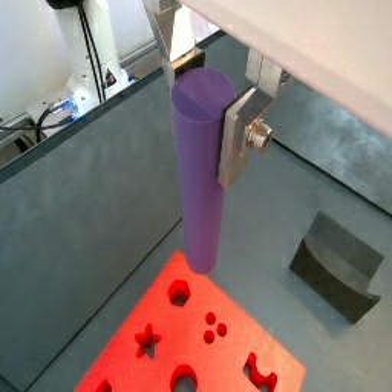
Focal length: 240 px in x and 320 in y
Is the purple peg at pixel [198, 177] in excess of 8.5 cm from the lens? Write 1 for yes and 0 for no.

1

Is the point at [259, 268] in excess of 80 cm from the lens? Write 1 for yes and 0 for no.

0

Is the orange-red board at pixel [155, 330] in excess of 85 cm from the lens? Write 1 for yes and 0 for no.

0

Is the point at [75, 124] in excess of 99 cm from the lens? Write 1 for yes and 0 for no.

0

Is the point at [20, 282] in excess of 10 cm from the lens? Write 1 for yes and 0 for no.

1

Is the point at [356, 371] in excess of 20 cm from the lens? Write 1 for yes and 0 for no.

1

